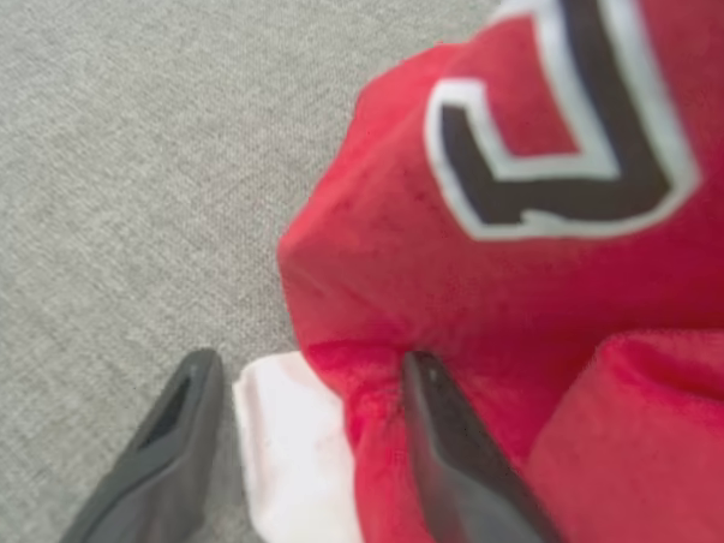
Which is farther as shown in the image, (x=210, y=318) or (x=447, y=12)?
(x=447, y=12)

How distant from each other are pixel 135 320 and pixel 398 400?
5.0 centimetres

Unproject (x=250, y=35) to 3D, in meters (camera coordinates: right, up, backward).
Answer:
(-0.031, 0.065, -0.167)

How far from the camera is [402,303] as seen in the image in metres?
0.10

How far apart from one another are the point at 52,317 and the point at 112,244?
20 millimetres

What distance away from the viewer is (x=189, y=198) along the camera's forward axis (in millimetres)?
125

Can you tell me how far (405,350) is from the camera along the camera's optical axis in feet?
0.33

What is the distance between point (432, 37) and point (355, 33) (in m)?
0.02

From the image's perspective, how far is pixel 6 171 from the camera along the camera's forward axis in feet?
0.43

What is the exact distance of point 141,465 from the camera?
7.9 cm

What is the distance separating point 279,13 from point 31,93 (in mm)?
72

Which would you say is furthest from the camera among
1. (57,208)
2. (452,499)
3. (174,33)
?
(174,33)

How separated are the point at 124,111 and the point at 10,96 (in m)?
0.04

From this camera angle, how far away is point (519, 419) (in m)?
0.10

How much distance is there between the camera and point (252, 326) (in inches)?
4.13

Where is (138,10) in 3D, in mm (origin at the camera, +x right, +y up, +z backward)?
(-67, 78, -177)

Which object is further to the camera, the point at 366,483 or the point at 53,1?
the point at 53,1

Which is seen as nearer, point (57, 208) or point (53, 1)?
point (57, 208)

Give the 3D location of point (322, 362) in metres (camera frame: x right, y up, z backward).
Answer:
(-0.007, -0.016, -0.103)

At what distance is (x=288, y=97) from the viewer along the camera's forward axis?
0.15 metres

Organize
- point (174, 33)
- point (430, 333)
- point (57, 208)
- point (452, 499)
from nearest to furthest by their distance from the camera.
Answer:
point (452, 499)
point (430, 333)
point (57, 208)
point (174, 33)

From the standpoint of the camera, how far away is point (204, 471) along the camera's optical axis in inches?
3.34

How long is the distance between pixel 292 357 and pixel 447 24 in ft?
0.36
